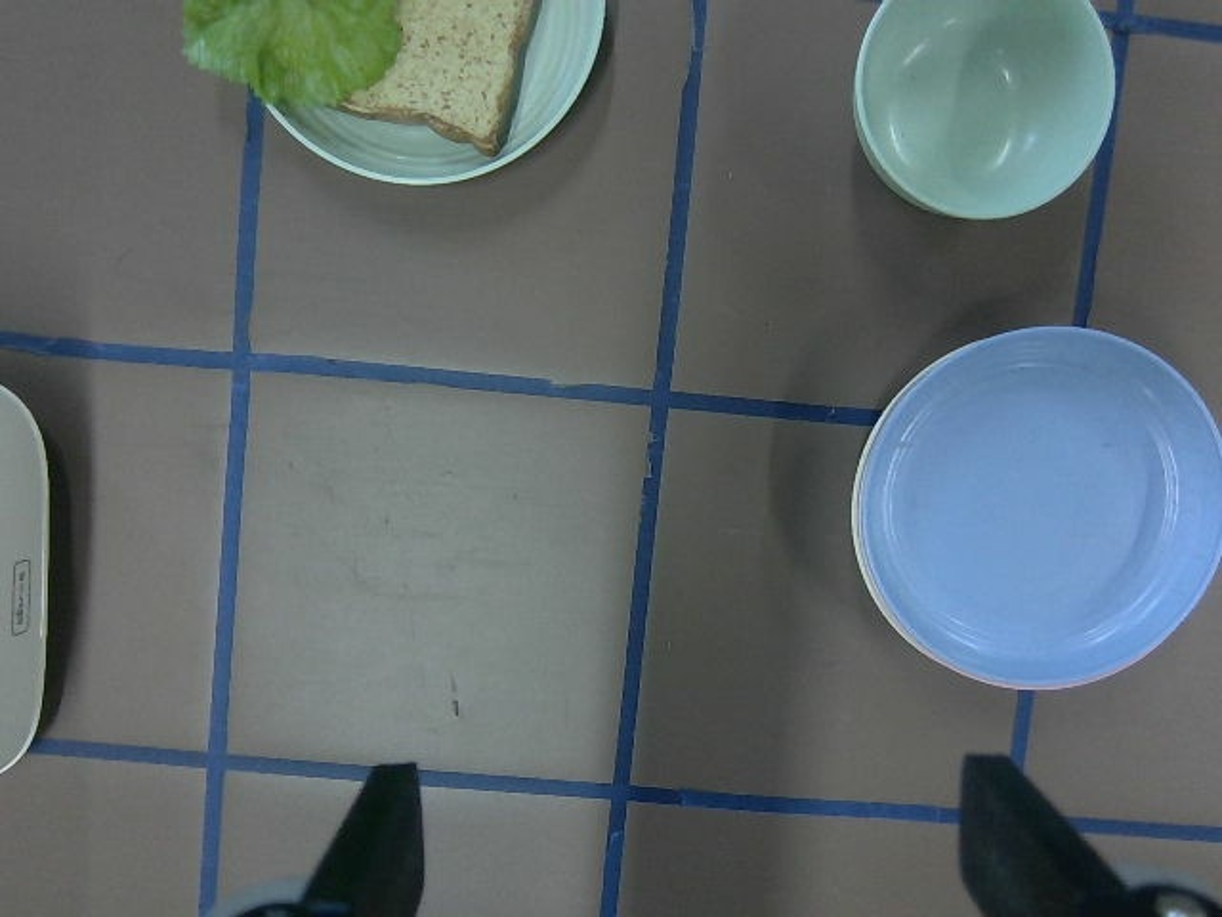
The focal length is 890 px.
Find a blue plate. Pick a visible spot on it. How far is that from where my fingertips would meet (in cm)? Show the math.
Where the fingertips would meet: at (684, 779), depth ≈ 16.0 cm
Blue plate: at (1037, 491), depth ≈ 51.9 cm
Ahead = object depth - fingertip depth = 51.9 - 16.0 = 35.9 cm
Right of the fingertips ≈ 23.5 cm
Down from the fingertips ≈ -4.0 cm
Total distance = √(ahead² + right² + down²) = √(35.9² + 23.5² + (-4.0)²) = 43.1 cm
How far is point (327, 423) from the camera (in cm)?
51.1
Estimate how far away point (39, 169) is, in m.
0.494
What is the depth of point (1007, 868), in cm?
12.9
